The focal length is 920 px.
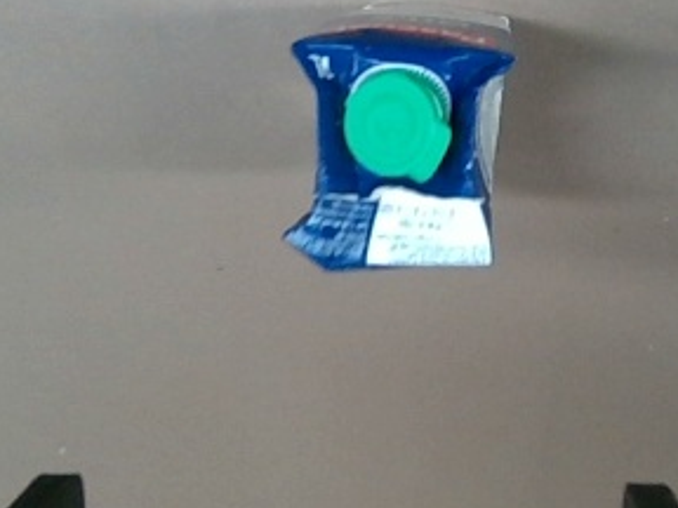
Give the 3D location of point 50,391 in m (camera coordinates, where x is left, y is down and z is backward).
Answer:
(0.167, 0.079, -0.552)

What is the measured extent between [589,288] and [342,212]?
0.798 ft

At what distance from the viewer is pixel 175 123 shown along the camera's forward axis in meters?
0.490

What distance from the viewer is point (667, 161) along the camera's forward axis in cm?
45.7

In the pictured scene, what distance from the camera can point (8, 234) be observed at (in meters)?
0.524

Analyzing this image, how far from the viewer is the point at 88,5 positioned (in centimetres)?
47.6

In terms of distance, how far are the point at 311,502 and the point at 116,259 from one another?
18.2cm

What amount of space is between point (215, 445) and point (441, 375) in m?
0.141

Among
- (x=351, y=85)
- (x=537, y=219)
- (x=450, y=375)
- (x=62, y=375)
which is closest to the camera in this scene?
(x=351, y=85)

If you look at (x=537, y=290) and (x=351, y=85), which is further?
(x=537, y=290)

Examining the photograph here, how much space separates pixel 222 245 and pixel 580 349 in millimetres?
204

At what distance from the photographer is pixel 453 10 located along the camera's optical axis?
1.474ft

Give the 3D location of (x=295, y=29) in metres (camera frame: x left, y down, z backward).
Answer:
(0.022, -0.115, -0.464)

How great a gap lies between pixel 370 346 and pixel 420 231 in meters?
0.242

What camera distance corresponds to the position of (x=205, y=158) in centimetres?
49.3

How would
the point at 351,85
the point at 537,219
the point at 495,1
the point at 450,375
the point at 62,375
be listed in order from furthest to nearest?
the point at 62,375, the point at 450,375, the point at 537,219, the point at 495,1, the point at 351,85

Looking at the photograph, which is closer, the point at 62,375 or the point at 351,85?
the point at 351,85

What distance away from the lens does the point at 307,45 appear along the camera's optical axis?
0.281 meters

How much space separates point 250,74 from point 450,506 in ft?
0.895

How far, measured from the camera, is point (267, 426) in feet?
1.771

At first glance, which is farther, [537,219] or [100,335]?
[100,335]

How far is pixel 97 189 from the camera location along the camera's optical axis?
50.8 cm

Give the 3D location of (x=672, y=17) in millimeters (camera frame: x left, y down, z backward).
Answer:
(-165, -117, -434)
